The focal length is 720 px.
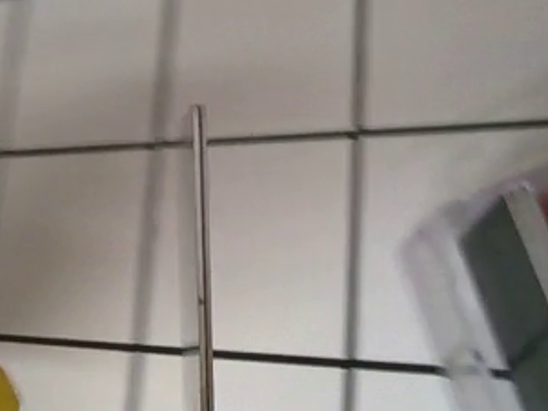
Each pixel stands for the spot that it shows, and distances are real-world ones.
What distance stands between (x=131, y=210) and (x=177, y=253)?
0.112ft

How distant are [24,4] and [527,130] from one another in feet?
0.91

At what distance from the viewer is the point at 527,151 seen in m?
0.30

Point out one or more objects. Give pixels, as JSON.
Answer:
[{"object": "thin credit card", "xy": [199, 273]}]

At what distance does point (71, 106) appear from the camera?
0.38 metres

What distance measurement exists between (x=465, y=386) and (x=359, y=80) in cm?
13.7

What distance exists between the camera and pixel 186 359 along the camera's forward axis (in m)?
0.32

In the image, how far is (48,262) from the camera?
0.36m

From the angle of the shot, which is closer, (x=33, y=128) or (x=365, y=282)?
(x=365, y=282)

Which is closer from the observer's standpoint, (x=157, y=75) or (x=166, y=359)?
(x=166, y=359)

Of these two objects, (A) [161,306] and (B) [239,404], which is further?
(A) [161,306]

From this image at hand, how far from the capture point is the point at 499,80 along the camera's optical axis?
12.21 inches

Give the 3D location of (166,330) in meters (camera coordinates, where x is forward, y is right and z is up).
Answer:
(0.329, -0.050, -0.058)

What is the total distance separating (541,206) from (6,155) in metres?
0.27

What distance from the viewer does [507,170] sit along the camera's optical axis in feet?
0.99

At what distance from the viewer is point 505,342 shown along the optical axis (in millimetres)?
280

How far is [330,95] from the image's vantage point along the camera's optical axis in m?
0.33

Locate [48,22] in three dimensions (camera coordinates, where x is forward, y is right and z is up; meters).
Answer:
(0.393, -0.127, 0.103)
